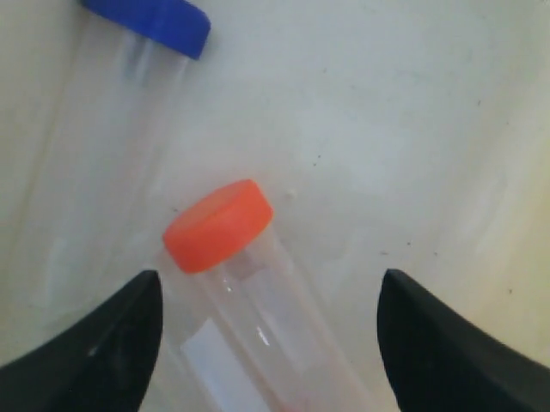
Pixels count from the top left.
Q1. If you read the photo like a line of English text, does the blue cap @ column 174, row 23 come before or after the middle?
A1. before

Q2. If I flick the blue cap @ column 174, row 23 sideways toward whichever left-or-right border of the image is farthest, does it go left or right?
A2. right

